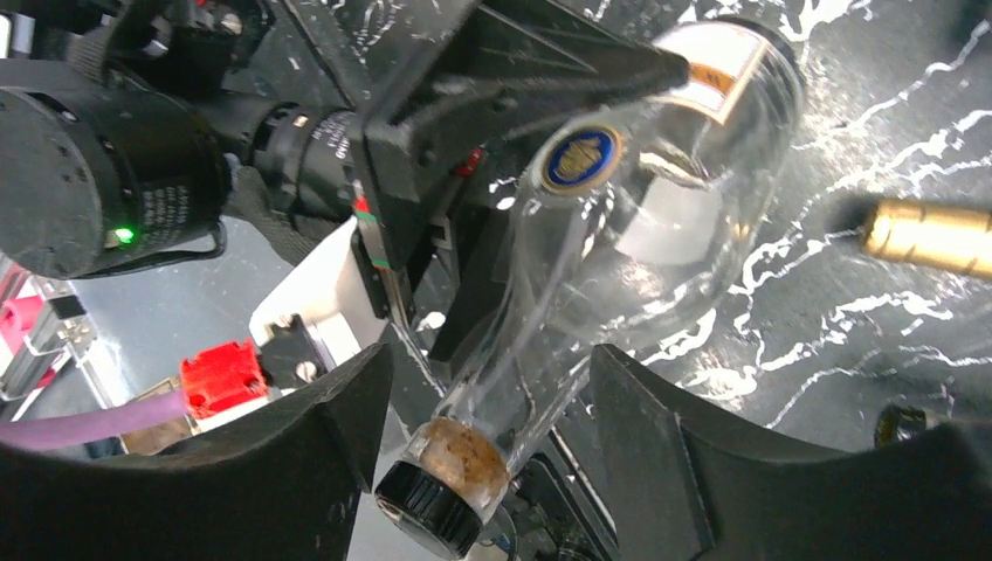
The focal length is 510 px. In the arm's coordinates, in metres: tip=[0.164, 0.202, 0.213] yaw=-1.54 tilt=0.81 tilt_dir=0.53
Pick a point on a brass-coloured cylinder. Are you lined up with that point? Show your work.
Brass-coloured cylinder: pixel (936, 234)
Where the gripper would land if lowered straight down: (630, 263)
Offset right in the image ≈ 0.141 m
Offset up in the image ≈ 0.028 m
Image right, in the arm's axes = (cos(yaw), sin(yaw)) = (cos(-1.54), sin(-1.54)) = (0.031, -1.000)
Image up, in the arm's axes = (-sin(yaw), cos(yaw)) = (1.000, 0.031)
Move = offset right × image right + offset up × image up = 0.141 × (0.031, -1.000) + 0.028 × (1.000, 0.031) = (0.032, -0.140) m
Target = tip + move = (0.164, 0.202) + (0.032, -0.140) = (0.196, 0.062) m
Distance to move = √(0.032² + (-0.140)²) = 0.144 m
Lined up (within 0.02 m)? 0.144 ≥ 0.02, so no
